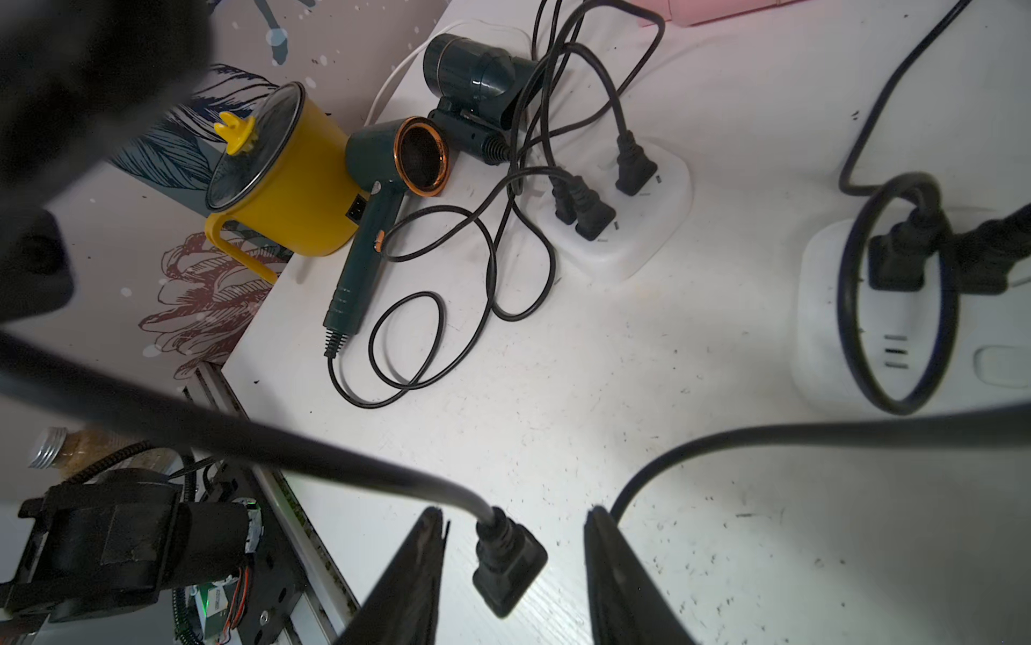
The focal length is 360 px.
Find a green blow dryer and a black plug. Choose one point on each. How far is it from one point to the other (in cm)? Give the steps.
Green blow dryer: at (399, 159), depth ≈ 37.5 cm
Black plug: at (510, 552), depth ≈ 10.5 cm
Difference in the image plane ≈ 24.6 cm
Depth difference = 37.5 - 10.5 = 27.0 cm
Straight-line distance = √(difference in the image plane² + depth difference²) = √(24.6² + 27.0²) = 36.5 cm
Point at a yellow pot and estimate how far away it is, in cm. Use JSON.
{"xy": [284, 186], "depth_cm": 39.1}
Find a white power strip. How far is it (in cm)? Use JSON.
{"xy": [904, 343], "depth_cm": 16.6}
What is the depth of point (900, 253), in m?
0.165
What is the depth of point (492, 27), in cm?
50.0
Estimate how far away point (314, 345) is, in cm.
43.3
